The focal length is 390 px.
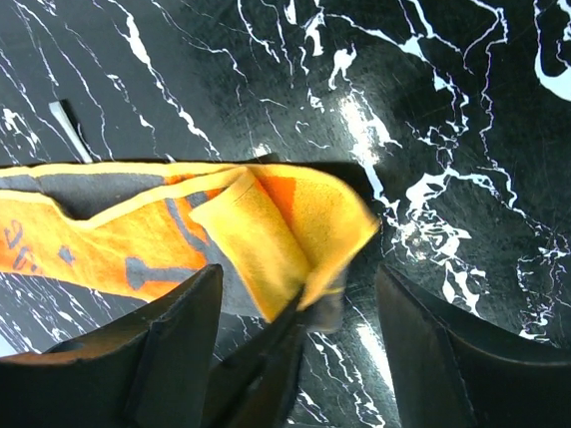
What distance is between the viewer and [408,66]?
178mm

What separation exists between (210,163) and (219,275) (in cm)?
14.2

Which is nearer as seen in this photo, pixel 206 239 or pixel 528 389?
pixel 528 389

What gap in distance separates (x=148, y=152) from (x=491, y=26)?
233mm

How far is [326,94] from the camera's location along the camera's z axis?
0.205 m

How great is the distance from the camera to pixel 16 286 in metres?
0.575

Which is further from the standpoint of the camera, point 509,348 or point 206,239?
point 206,239

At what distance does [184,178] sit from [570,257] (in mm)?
239

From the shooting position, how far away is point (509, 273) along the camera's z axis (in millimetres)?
204

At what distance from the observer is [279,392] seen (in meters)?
0.199

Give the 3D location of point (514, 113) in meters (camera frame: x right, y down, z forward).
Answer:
(0.100, -0.044, 0.166)

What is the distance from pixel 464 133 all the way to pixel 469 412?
0.481 feet

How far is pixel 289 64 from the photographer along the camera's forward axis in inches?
8.12

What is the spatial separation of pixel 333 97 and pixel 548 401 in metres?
0.178

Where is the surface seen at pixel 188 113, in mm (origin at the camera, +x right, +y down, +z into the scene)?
(-63, -65, 257)

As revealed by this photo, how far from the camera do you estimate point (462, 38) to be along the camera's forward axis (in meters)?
0.163

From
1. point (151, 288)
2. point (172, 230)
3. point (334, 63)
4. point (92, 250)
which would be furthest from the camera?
point (92, 250)

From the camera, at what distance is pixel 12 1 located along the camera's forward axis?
0.930 feet

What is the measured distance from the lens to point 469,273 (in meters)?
0.216

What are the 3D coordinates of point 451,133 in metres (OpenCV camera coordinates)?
(0.079, -0.039, 0.184)

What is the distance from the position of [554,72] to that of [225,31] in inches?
6.31

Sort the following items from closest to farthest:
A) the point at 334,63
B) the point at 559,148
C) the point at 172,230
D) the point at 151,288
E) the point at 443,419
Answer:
1. the point at 443,419
2. the point at 559,148
3. the point at 334,63
4. the point at 172,230
5. the point at 151,288

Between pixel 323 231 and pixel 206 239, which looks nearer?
pixel 323 231
